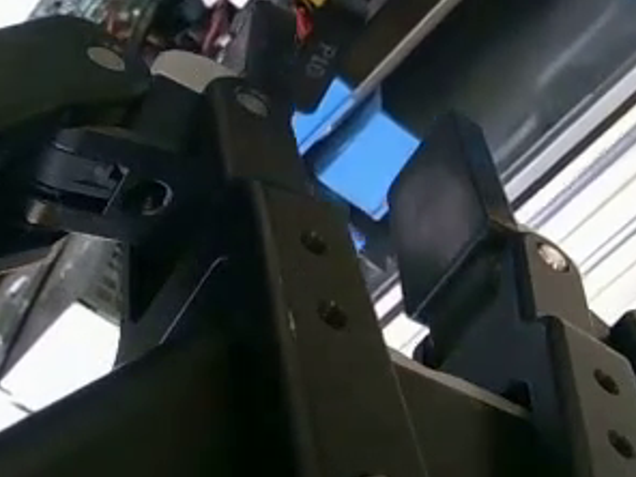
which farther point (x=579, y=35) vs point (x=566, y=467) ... Point (x=579, y=35)
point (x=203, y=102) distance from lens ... 0.115 m
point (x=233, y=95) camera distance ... 0.117 m
